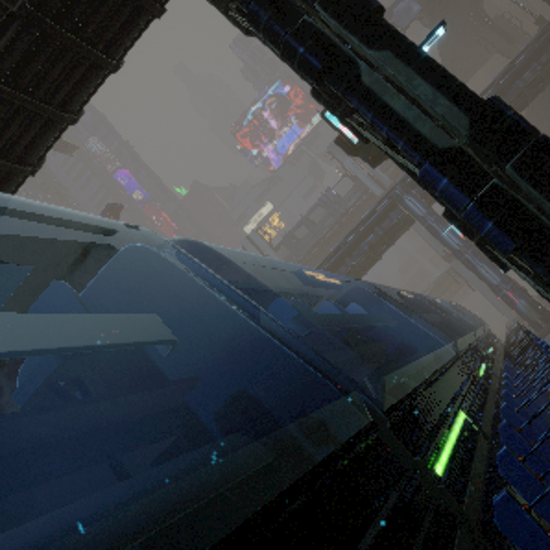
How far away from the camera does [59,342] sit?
293 centimetres

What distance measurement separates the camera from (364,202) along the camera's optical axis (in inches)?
2469

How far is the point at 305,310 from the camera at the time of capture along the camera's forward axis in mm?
8528

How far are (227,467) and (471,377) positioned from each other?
354 inches

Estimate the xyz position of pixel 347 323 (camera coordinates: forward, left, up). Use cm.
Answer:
(809, -102, -67)

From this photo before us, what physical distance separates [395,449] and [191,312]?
2.05 m

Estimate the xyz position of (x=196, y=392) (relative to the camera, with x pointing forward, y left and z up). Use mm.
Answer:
(5028, 647, -988)

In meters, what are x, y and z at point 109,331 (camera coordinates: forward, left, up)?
(3.35, 0.91, -0.31)

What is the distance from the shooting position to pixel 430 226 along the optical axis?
117ft

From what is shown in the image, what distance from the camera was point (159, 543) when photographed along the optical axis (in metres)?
5.06

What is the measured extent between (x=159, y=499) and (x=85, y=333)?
3.41ft

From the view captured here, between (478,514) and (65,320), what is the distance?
3738 mm

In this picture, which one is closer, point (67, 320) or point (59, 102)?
point (67, 320)

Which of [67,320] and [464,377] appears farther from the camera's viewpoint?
[464,377]

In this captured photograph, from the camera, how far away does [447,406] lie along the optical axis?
24.3 feet

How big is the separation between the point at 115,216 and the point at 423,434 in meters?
52.2

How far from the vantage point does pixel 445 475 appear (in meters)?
4.98

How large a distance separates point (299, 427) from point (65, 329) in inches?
88.7

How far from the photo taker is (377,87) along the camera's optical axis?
6608mm

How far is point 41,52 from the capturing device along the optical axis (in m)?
10.0
